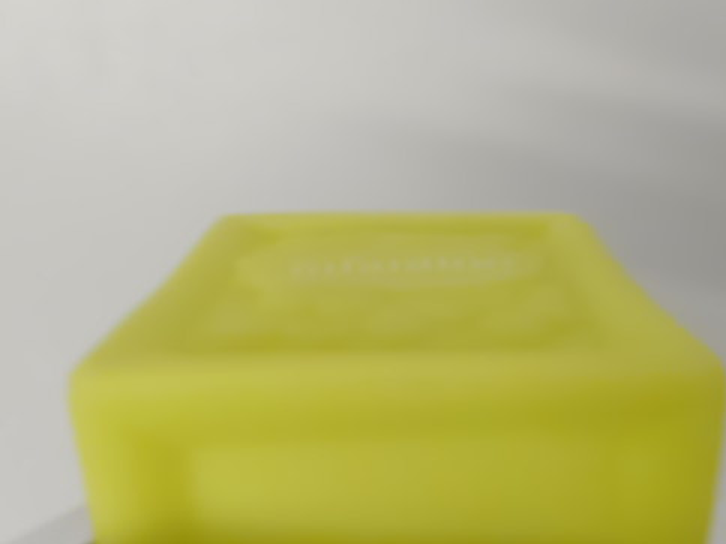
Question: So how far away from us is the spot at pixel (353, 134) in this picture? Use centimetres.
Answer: 35.3 centimetres

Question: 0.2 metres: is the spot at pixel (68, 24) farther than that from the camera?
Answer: Yes

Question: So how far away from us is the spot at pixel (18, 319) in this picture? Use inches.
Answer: 15.5 inches

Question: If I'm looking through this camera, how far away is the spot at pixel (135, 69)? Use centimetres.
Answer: 35.3 centimetres

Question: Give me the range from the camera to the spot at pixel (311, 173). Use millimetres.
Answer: 360 millimetres

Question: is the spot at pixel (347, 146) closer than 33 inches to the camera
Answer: Yes

